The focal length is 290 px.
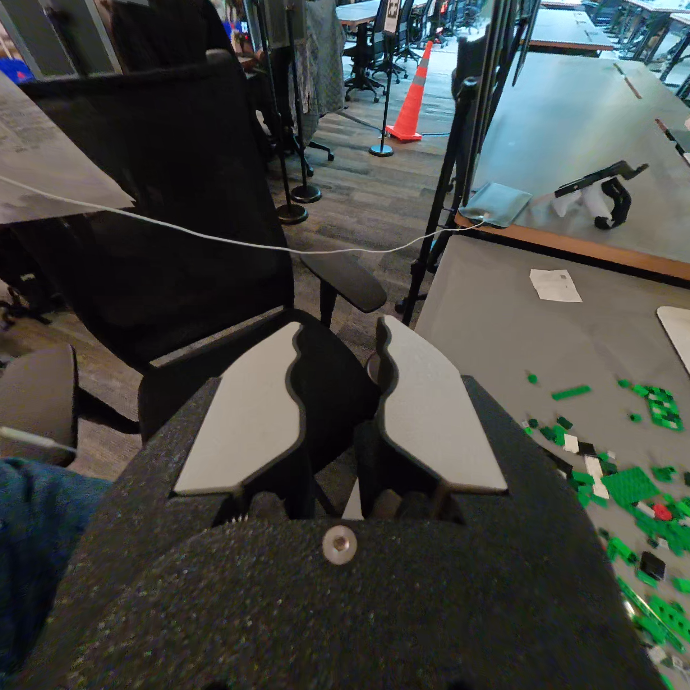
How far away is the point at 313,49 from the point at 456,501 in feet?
8.542

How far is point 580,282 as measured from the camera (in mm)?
594

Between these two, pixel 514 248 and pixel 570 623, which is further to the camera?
pixel 514 248

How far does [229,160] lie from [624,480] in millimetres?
825

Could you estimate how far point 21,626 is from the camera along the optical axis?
19.5 centimetres

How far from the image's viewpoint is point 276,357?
0.101 meters

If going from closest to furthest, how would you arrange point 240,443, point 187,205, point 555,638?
point 555,638, point 240,443, point 187,205

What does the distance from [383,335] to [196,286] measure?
0.682m

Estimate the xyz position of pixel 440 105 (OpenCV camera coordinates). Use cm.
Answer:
(125.0, -313.0, 377.7)

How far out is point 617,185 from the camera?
0.598 metres

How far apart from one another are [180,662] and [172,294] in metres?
0.741

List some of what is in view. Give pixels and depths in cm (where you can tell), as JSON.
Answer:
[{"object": "white paper", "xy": [45, 160], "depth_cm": 25.3}, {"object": "black mesh office chair", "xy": [168, 187]}, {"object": "grey table", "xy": [504, 336], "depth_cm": 50.6}, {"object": "orange cone", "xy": [412, 97], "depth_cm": 280.7}, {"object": "white cable", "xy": [261, 246]}]

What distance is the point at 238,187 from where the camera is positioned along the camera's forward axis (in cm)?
61.8

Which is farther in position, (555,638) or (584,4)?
(584,4)

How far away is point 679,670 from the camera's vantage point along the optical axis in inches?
10.48

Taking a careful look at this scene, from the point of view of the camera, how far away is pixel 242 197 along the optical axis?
0.630 m

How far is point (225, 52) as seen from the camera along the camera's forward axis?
0.515 metres

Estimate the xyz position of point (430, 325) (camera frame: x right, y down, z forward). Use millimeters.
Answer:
(153, -35, 517)
